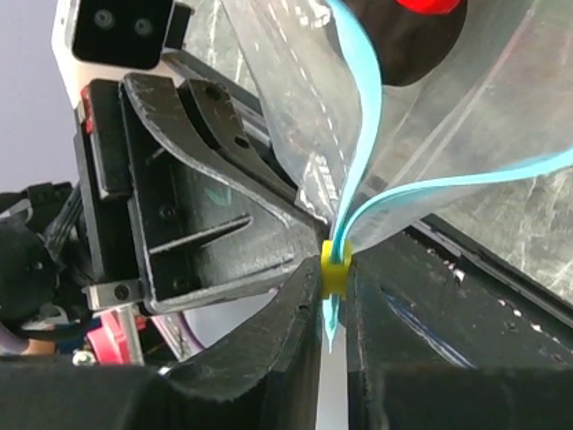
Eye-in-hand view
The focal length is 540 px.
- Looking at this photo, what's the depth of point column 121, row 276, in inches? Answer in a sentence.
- The z-distance from the camera to point column 121, row 276 is 9.2 inches.
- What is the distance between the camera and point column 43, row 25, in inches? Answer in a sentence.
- Looking through the camera, point column 43, row 25 is about 23.9 inches away.
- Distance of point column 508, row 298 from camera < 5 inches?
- no
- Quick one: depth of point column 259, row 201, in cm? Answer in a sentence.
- From the viewpoint of this photo, point column 259, row 201 is 19.4 centimeters away.
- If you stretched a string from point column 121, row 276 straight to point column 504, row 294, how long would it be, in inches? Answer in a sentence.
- distance from point column 121, row 276 to point column 504, row 294 is roughly 8.1 inches
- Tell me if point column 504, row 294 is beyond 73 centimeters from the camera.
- no
